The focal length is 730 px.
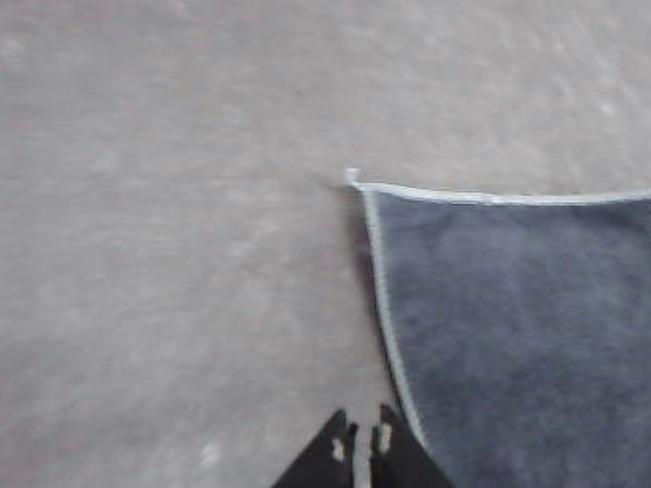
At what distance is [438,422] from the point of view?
0.372m

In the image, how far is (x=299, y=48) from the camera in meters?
0.478

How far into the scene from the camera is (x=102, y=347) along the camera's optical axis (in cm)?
33.2

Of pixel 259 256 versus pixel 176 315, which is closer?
pixel 176 315

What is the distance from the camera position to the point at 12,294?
329mm

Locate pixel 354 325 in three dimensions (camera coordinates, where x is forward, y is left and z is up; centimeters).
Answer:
(38.7, -1.5, -4.3)

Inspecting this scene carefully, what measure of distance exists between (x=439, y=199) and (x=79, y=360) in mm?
234

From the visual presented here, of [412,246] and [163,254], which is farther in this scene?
[412,246]

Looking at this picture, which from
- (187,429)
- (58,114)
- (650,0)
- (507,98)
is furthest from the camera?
(650,0)

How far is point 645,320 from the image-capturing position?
0.468 m

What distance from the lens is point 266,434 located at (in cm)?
33.9

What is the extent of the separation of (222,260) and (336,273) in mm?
63

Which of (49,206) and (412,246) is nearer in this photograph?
(49,206)

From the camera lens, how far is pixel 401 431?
113mm

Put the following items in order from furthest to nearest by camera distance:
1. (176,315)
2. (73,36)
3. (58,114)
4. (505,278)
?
(505,278), (73,36), (58,114), (176,315)

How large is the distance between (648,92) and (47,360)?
52.6cm

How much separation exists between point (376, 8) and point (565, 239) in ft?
0.699

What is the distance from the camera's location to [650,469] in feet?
1.324

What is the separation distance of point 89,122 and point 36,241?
0.077 metres

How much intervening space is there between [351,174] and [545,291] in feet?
0.465

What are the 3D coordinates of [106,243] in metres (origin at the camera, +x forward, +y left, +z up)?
(0.358, 0.105, 0.000)

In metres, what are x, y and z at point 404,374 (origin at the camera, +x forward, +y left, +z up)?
(0.380, -0.041, -0.069)

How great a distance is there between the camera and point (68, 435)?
0.308 meters
